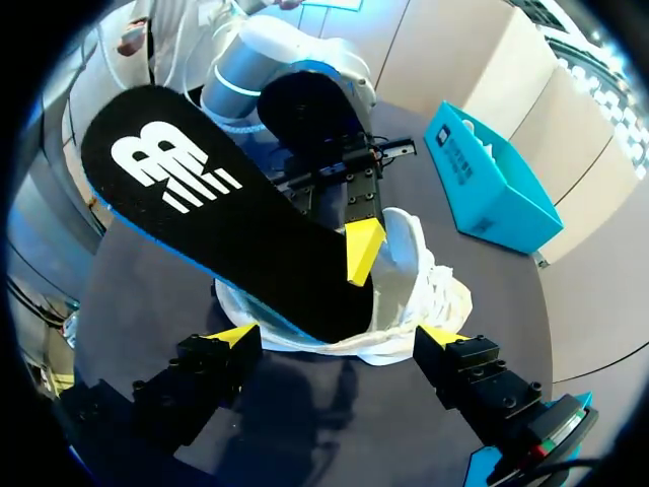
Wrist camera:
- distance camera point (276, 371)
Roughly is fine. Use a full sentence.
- The estimated depth of point (276, 371) from the camera is 20 centimetres.
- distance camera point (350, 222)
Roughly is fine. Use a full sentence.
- The estimated depth of point (350, 222) from the camera is 13 centimetres.
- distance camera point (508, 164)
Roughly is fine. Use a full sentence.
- The estimated depth of point (508, 164) from the camera is 48 centimetres.
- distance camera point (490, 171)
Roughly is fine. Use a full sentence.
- The estimated depth of point (490, 171) from the camera is 29 centimetres.
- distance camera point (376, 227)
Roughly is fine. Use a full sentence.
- The estimated depth of point (376, 227) from the camera is 13 centimetres.
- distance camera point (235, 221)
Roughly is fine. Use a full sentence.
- The estimated depth of point (235, 221) from the camera is 8 centimetres.
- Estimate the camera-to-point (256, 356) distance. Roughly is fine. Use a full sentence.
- The distance between the lens and point (256, 356) is 10 centimetres.
